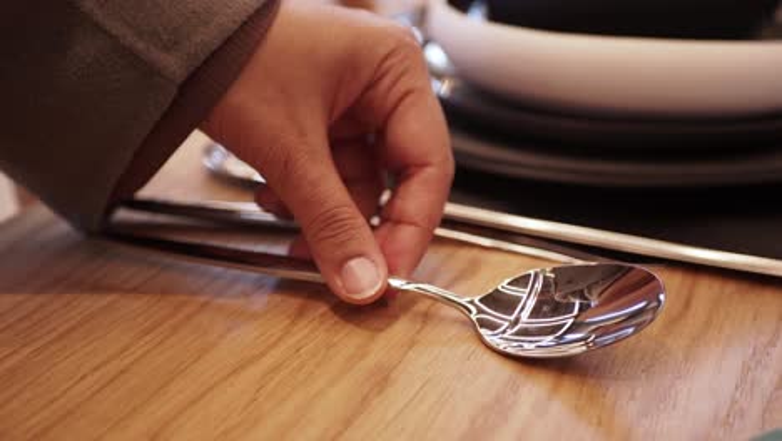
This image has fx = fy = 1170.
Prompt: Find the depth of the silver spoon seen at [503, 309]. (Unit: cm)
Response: 38.1 cm

